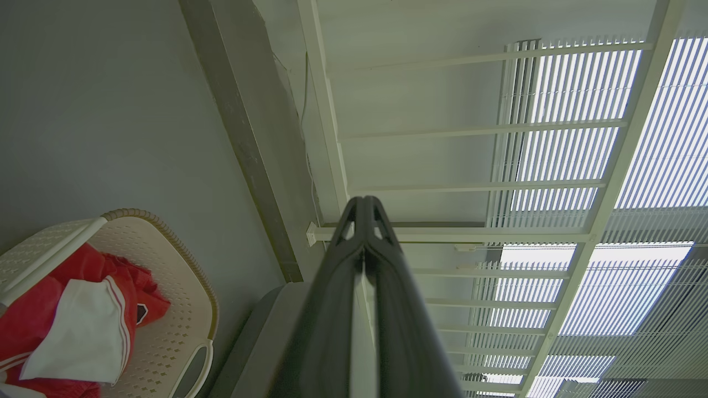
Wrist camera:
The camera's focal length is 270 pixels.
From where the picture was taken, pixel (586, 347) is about 124 cm away.
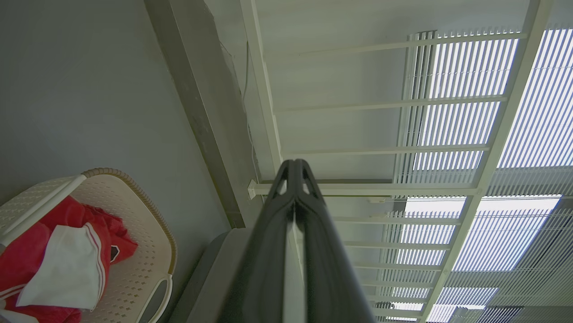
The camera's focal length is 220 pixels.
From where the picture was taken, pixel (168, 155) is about 63 cm away.
